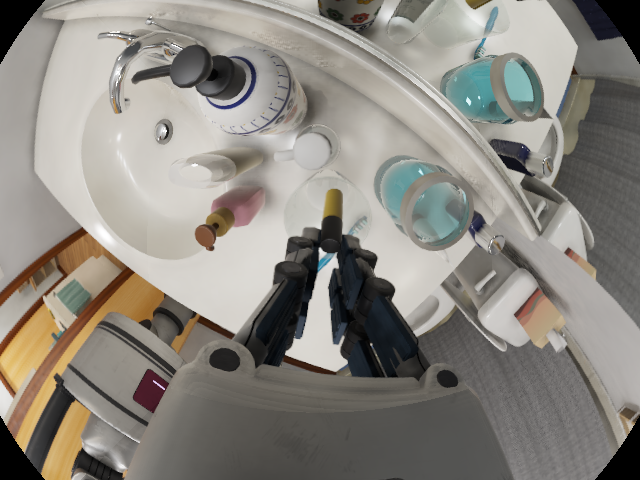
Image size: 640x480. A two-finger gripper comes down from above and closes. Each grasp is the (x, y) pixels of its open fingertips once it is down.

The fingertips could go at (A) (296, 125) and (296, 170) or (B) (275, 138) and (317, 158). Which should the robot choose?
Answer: A

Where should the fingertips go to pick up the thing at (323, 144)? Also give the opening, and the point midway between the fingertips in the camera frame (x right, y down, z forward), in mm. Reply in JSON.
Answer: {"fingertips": [[304, 177], [308, 118]], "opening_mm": 44, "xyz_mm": [-10, -65, 147]}

